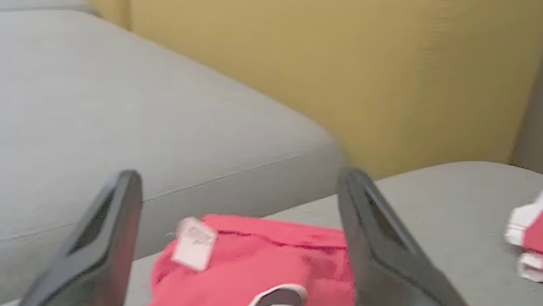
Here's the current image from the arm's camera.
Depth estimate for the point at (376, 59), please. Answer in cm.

Roughly 71.6 centimetres.

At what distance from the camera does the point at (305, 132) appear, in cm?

Roughly 72.4 centimetres.

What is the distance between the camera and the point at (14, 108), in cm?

Roughly 65.6 centimetres.

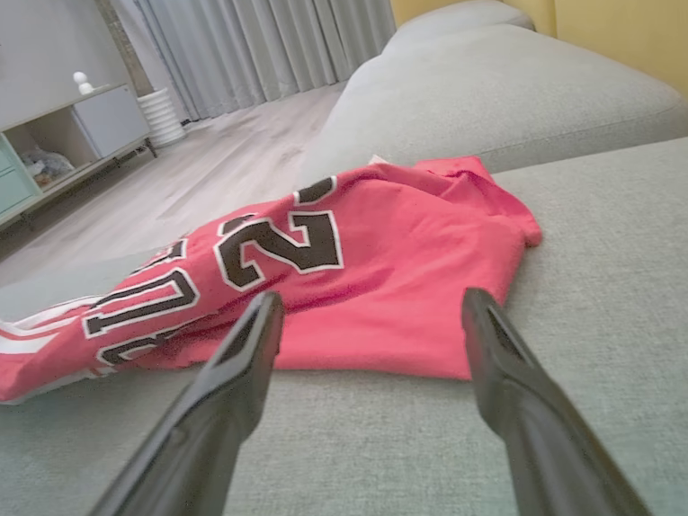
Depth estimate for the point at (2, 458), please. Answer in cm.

Roughly 24.7 centimetres.

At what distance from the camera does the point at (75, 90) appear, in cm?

Roughly 293.9 centimetres.

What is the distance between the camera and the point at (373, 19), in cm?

Roughly 335.9 centimetres.

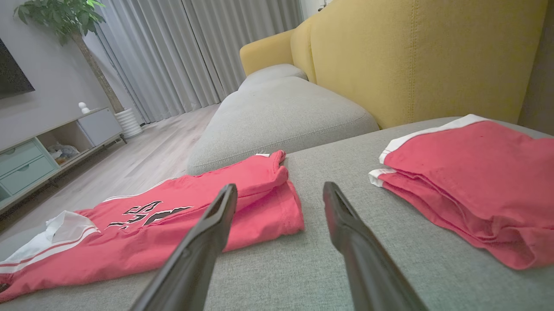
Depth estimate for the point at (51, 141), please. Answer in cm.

Roughly 209.5 centimetres.

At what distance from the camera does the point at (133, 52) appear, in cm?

Roughly 317.3 centimetres.

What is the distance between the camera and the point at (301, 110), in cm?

Roughly 63.7 centimetres.

